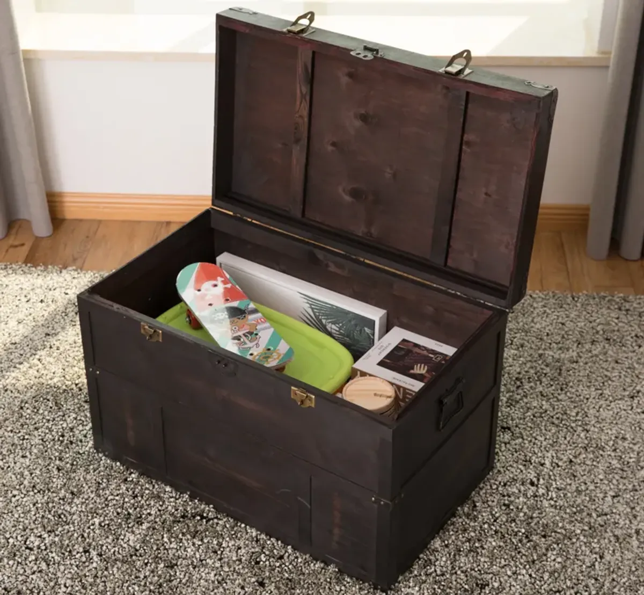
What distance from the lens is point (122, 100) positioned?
8.40 feet

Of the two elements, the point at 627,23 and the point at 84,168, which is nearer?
the point at 627,23

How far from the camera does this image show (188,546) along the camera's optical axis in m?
1.74

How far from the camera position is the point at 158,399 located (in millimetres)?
1733

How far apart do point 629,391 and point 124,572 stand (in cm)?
109

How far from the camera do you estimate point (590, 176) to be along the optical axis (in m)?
2.62

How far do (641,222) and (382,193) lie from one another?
1011 millimetres

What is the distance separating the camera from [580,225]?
2697 mm

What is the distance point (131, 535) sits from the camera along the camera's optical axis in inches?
69.1

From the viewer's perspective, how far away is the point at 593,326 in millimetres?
2291

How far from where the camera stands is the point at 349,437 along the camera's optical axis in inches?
59.6

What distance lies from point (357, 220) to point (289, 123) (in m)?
0.22

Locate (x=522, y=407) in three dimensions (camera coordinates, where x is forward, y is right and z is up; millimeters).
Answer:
(2057, 413, -226)

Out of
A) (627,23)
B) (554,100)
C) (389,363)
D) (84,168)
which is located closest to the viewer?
(554,100)

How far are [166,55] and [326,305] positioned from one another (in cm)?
92

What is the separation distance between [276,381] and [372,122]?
1.59 ft

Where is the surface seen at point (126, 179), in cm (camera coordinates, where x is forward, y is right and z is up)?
(270, -53, 32)

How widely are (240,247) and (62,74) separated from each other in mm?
861

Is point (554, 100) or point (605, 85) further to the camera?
point (605, 85)

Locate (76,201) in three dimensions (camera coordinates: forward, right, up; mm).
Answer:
(2732, -673, 264)

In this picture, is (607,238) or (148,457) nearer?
(148,457)

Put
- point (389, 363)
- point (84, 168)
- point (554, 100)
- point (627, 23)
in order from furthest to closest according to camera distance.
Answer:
point (84, 168) → point (627, 23) → point (389, 363) → point (554, 100)

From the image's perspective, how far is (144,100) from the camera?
8.39 feet
